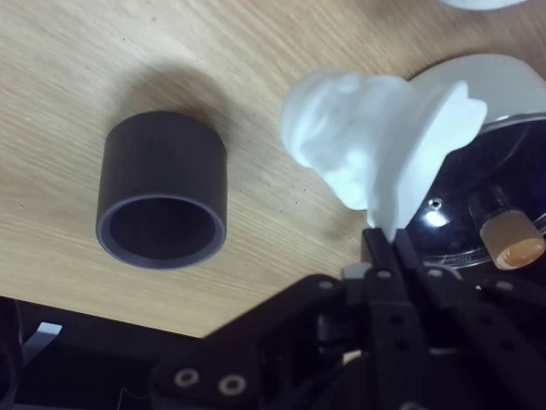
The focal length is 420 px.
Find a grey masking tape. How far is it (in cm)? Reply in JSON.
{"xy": [165, 154], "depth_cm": 28.1}
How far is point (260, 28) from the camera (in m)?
0.277
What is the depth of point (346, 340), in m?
0.125
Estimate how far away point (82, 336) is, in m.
2.006
